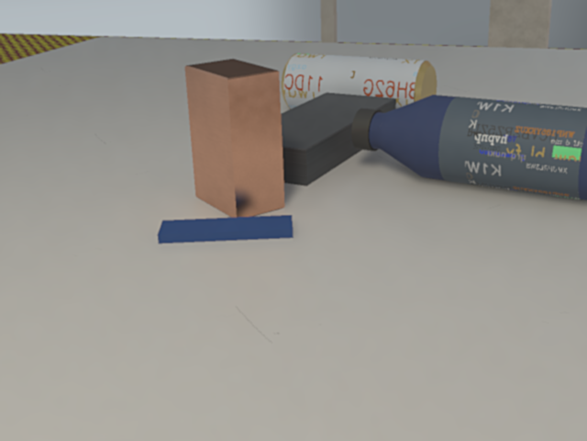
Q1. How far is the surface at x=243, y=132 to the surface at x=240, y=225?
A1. 5.6 cm

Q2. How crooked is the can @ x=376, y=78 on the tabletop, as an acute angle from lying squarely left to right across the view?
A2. 27 degrees

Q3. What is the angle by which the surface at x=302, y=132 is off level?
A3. 0 degrees

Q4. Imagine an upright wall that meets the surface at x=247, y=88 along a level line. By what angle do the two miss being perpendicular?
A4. 90 degrees

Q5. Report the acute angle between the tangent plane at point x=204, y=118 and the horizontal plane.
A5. 90 degrees

